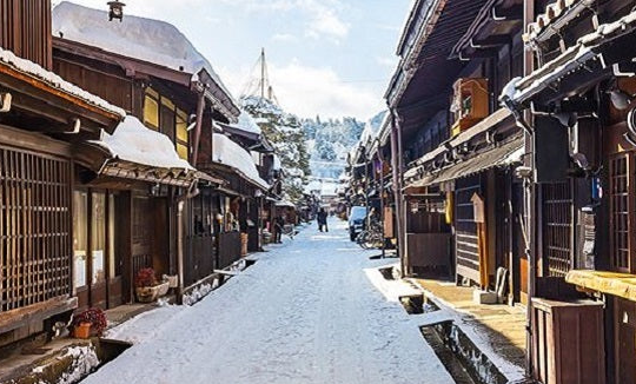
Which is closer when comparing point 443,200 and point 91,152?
point 91,152

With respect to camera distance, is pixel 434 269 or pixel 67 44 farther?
pixel 434 269

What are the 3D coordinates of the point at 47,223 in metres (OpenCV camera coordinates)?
(-3.77, 0.43, 8.99)

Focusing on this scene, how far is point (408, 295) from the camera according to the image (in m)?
15.3

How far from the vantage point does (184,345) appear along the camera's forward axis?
10317 millimetres

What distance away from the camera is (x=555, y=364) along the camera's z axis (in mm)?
6729

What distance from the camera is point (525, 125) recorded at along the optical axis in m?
7.31

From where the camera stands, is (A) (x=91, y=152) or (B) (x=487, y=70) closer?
(A) (x=91, y=152)

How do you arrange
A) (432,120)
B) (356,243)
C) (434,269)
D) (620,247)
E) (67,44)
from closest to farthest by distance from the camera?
(620,247) < (67,44) < (434,269) < (432,120) < (356,243)

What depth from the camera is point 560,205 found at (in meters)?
8.71

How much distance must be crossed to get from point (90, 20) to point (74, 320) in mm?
8264

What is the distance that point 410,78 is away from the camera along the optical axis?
16189mm

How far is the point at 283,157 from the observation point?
2144 inches

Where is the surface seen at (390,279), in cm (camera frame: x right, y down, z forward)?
(220, 266, 1933)

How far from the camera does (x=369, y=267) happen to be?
2290cm

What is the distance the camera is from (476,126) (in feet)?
43.5

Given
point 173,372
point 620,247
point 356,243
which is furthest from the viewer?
point 356,243

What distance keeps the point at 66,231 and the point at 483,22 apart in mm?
8253

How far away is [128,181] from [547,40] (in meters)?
9.02

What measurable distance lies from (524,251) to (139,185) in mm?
8172

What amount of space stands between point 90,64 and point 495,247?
9.98 metres

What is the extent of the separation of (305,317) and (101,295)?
4.09m

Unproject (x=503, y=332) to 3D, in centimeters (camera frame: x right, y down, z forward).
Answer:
(300, 228, 1029)
